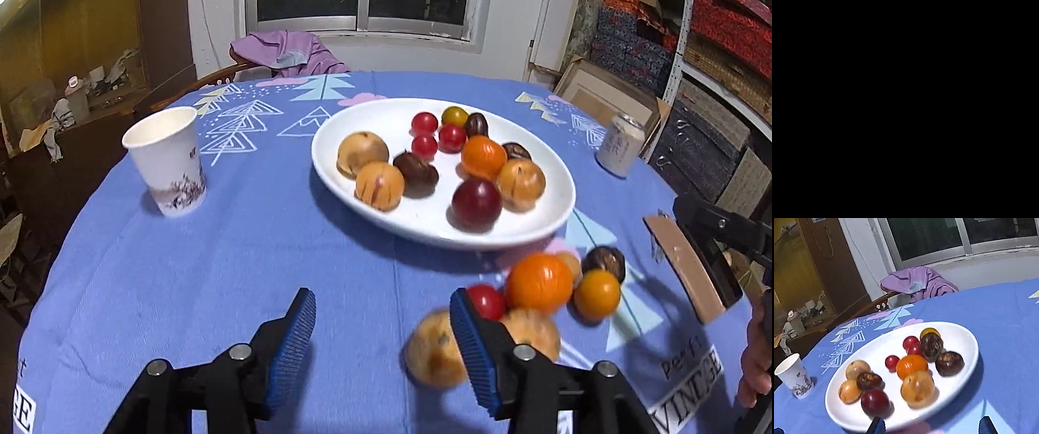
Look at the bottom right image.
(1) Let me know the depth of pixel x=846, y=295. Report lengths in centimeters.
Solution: It's about 140.2 centimeters away.
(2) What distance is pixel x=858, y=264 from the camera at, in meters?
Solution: About 1.536 meters.
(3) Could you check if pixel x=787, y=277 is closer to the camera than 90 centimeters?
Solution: nope
